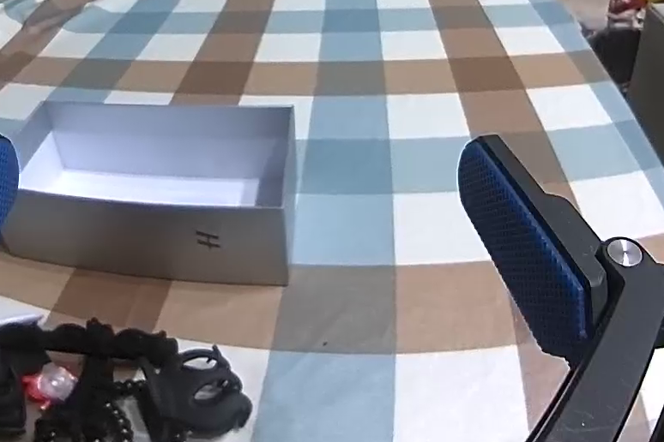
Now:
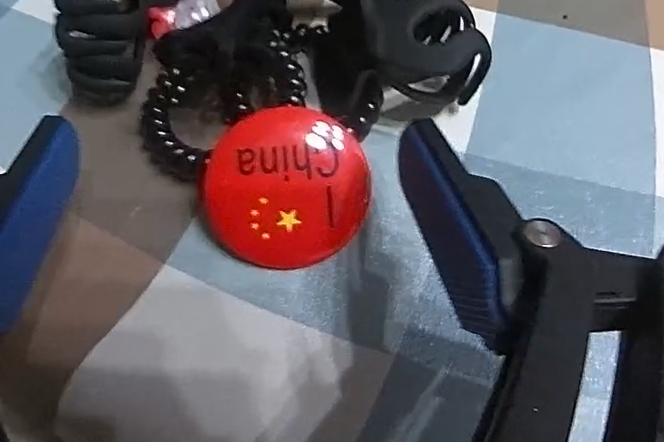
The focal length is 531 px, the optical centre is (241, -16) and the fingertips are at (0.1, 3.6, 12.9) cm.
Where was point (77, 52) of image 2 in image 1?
out of view
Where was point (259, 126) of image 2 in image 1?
out of view
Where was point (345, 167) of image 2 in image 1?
out of view
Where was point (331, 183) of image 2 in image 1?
out of view
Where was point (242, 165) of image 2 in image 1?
out of view
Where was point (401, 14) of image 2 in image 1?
[187, 386]
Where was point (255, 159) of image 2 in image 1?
out of view
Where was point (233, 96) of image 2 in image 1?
[89, 439]
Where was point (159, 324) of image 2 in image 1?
out of view
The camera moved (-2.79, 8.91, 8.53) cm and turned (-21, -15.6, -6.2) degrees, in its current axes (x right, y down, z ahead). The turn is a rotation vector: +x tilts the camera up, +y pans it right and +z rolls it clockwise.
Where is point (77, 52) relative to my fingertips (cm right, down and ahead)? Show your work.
In image 1: out of view, so can't triangulate
Depth ≈ 15.7 cm
Right of the camera ≈ -5.1 cm
Down from the camera ≈ 2.1 cm
Offset = (right, down, depth) - fingertips = (-5.1, 2.1, 15.7) - (0.1, 3.6, 12.9) = (-5.2, -1.5, 2.8) cm
Would the fingertips close on that exact spot? no
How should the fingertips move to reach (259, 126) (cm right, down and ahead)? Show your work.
In image 1: out of view, so can't triangulate
Depth ≈ 13.2 cm
Right of the camera = (x - centre x) × depth / focal length = (259 - 241) × 13.2 / 531 = 0.4 cm
Down from the camera = (y - centre y) × depth / focal length = (126 - (-16)) × 13.2 / 531 = 3.5 cm
Offset = (right, down, depth) - fingertips = (0.4, 3.5, 13.2) - (0.1, 3.6, 12.9) = (0.3, -0.1, 0.3) cm
Would the fingertips close on that exact spot? yes
